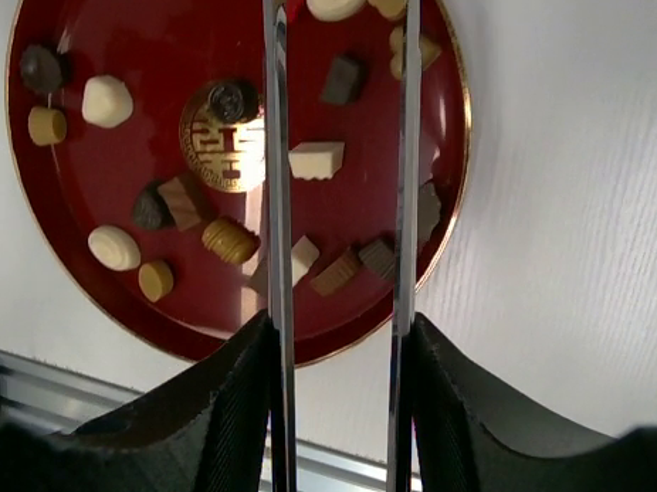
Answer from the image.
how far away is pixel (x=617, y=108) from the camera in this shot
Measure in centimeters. 28
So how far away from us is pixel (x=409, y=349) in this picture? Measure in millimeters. 121
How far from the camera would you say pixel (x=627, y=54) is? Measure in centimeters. 28
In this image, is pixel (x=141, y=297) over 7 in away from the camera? Yes
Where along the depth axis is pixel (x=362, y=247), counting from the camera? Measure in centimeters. 34
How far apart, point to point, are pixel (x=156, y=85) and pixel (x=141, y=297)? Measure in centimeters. 15
